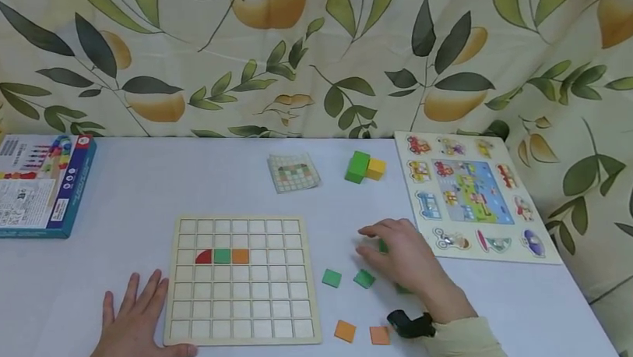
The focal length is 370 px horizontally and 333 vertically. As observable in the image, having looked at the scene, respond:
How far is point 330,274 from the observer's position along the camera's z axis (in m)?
0.61

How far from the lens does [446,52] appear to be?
65.7cm

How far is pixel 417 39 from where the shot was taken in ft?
1.92

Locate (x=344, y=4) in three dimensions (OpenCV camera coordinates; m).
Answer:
(0.037, -0.269, 0.529)

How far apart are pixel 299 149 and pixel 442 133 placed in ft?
1.01

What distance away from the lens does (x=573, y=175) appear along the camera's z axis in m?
0.72

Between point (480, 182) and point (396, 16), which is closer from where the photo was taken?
point (396, 16)

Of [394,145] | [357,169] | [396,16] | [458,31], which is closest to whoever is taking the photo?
[396,16]

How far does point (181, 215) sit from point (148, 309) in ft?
0.59

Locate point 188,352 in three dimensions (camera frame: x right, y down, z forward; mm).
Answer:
(-173, 263, 494)

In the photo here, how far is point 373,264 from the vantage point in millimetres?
589

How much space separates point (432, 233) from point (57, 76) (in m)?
0.69

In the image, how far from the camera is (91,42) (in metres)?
0.49

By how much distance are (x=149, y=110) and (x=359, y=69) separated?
378mm

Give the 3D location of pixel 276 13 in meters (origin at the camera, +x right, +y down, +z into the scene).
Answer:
(-0.055, -0.254, 0.510)

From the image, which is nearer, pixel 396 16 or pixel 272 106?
pixel 396 16

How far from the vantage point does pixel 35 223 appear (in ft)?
1.73

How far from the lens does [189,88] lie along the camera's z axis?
0.60 m

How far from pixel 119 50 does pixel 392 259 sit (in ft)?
1.71

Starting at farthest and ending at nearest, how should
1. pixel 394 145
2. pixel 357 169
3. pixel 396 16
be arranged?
pixel 394 145 > pixel 357 169 > pixel 396 16

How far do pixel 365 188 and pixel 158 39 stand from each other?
17.95 inches

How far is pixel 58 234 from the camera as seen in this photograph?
0.53 meters
